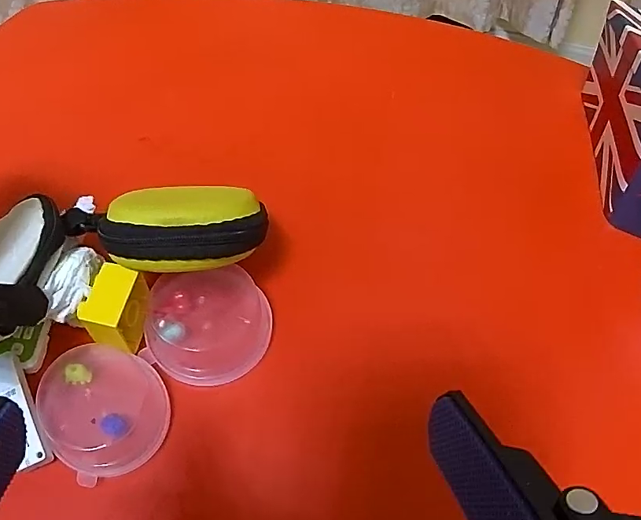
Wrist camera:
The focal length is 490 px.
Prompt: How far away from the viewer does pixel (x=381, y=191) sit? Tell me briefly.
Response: 28.4 centimeters.

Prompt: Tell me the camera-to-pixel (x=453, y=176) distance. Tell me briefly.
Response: Maybe 29.6 centimeters.

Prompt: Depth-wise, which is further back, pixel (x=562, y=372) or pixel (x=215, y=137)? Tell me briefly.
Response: Pixel (x=215, y=137) sits farther back.

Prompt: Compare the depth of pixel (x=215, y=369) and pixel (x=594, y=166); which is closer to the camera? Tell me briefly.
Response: Pretty sure it's pixel (x=215, y=369).

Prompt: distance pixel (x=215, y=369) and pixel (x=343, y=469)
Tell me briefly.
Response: 7.1 centimeters

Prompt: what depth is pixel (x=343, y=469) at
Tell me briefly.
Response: That's 19.0 centimeters.

